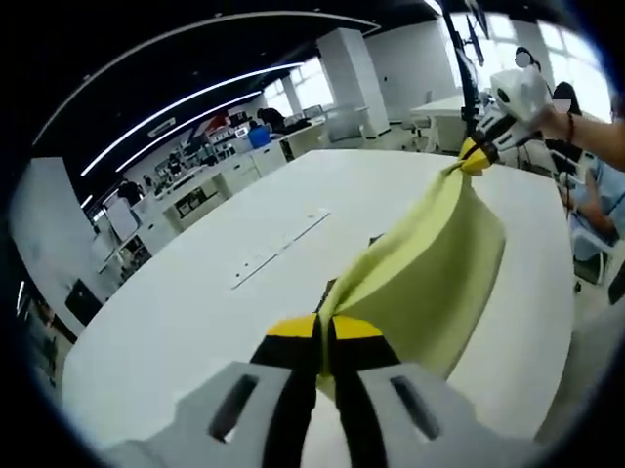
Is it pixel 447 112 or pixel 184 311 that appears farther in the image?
pixel 447 112

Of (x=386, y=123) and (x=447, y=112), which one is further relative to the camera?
(x=386, y=123)

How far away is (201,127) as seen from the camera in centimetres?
515.2

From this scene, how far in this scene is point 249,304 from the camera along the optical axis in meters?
0.346

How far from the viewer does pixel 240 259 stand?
47.0cm

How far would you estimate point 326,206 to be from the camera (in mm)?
548

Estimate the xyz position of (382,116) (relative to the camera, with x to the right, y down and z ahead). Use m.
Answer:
(1.329, -2.493, 3.908)

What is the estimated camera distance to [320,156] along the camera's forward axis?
97.4cm

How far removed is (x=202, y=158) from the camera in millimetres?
4730

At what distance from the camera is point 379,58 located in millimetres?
3476

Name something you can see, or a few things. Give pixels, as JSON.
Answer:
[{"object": "yellow garment", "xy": [430, 267]}]

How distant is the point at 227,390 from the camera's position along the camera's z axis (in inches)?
1.85

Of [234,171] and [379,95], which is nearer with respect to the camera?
[234,171]

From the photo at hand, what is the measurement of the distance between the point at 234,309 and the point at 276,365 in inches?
12.96

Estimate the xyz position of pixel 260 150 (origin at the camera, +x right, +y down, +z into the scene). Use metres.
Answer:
(-0.718, -0.921, 2.201)

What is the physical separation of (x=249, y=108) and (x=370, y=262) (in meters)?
7.525

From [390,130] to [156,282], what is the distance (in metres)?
4.885

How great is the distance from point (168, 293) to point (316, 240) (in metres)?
0.454
